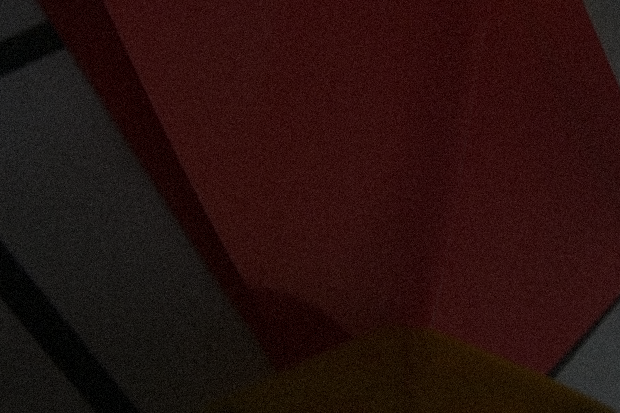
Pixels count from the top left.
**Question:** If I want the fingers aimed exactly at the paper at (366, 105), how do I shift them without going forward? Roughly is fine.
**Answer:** Left: 6 millimetres; up: 40 millimetres.

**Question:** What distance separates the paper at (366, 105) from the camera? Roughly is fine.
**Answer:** 93 millimetres.

